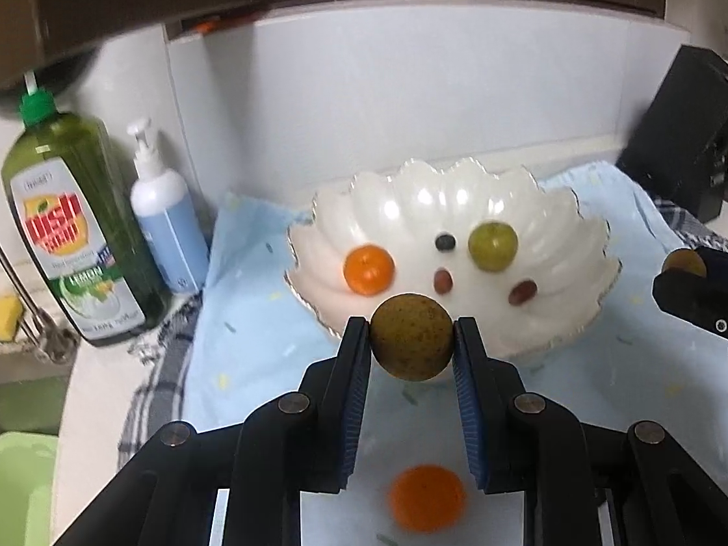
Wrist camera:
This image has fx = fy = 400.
Q: If we cropped this photo down to only its right half, would the green fruit at (493, 240) still be in it?
A: yes
Q: If a reach ended at the speckled brown fruit at (409, 329) instead of the green dish soap bottle at (77, 226), which way must the arm go to fix it, right or left?
A: left
Q: Viewing this photo on a small screen that starts at the top and scrolls down, which of the green fruit at (493, 240) or the speckled brown fruit at (409, 329) comes into view last?
A: the speckled brown fruit
Q: Which statement about distance from the camera is false: the green dish soap bottle at (77, 226) is nearer or the green fruit at (493, 240) is nearer?
A: the green fruit is nearer
Q: Loading items starting from the right side of the image, is the green fruit at (493, 240) loaded after or before the green dish soap bottle at (77, 226)?
A: before
Q: A shout from the camera bounces off each object. Which of the green fruit at (493, 240) or the green dish soap bottle at (77, 226) sends its echo back slower?
A: the green fruit
